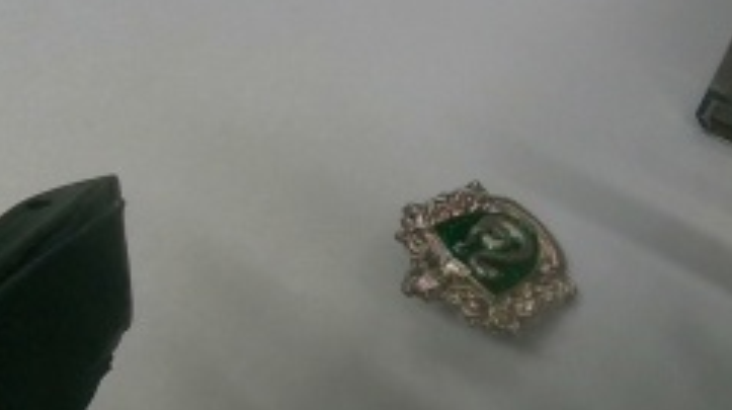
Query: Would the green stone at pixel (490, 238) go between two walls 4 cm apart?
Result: Yes.
